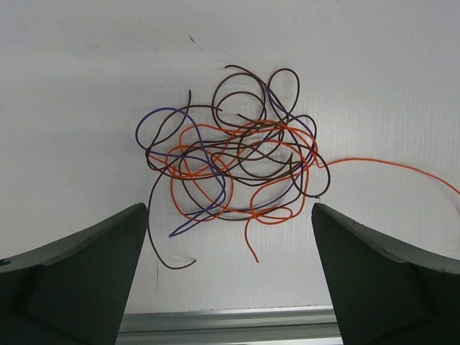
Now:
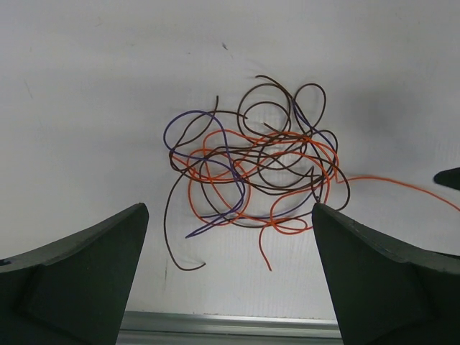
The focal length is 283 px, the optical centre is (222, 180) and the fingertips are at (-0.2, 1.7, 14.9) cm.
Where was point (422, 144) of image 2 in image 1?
[404, 119]
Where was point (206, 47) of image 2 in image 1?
[173, 41]
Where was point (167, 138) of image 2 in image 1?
[140, 138]
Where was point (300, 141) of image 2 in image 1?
[277, 129]
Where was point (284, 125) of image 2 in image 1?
[260, 114]
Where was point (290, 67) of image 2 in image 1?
[260, 54]
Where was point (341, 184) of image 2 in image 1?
[322, 169]
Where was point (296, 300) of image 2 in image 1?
[290, 289]
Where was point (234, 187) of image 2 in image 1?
[215, 182]
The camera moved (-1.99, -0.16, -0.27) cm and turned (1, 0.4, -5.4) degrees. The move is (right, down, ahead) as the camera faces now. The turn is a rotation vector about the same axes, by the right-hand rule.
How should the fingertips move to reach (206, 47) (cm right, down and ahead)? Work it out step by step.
In image 1: (173, 41)
Lens distortion: small
Corrected for the turn = (173, 41) rotated by (-1, -0.4, 5.4) degrees = (184, 43)
Disparity in x = 184 - 206 = -22 px
Pixels from centre = 184 - 222 = -38 px
Depth = (focal length · move right - pixels from centre · move ahead) / disparity = (283 · (-1.99) - (-38) · (-0.27)) / (-22) = (-563.17 - 10.26) / (-22) = -573.43 / (-22) = 26.1 cm
Right of the camera ≈ -1.5 cm
Down from the camera ≈ -12.4 cm
From the fingertips = (right, down, depth) - fingertips = (-1.5, -12.4, 26.1) - (-0.2, 1.7, 14.9) = (-1.3, -14.1, 11.2) cm
Between the fingers? no
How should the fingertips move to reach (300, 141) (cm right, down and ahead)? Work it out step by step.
In image 1: (277, 129)
Lens distortion: small
Corrected for the turn = (277, 129) rotated by (-1, -0.4, 5.4) degrees = (279, 139)
Disparity in x = 279 - 300 = -21 px
Pixels from centre = 279 - 222 = 57 px
Depth = (focal length · move right - pixels from centre · move ahead) / disparity = (283 · (-1.99) - 57 · (-0.27)) / (-21) = (-563.17 - (-15.39)) / (-21) = -547.78 / (-21) = 26.1 cm
Right of the camera = (x - centre x) · depth / focal length = (300 - 222) · 26.1 / 283 = 7.2 cm
Down from the camera = (y - centre y) · depth / focal length = (141 - 180) · 26.1 / 283 = -3.6 cm
From the fingertips = (right, down, depth) - fingertips = (7.2, -3.6, 26.1) - (-0.2, 1.7, 14.9) = (7.4, -5.3, 11.2) cm
Between the fingers? no
